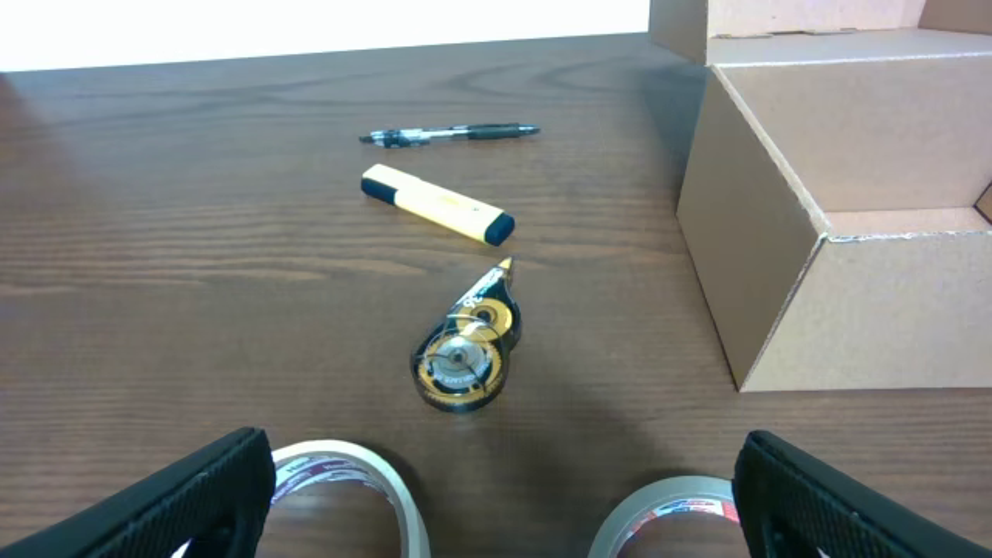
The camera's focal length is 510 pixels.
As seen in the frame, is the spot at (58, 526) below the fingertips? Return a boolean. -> True.
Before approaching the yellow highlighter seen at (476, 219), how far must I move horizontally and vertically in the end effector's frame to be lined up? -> You'd move 0.6 inches left and 1.3 inches down.
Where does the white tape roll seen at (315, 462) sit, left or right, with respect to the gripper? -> I'm going with left.
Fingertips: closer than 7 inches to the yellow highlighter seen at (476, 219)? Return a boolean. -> false
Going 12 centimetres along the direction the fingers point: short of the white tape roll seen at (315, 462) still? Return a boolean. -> false
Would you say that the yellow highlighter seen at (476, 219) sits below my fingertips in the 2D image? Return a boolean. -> False.
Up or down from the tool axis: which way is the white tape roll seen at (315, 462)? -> Go down.
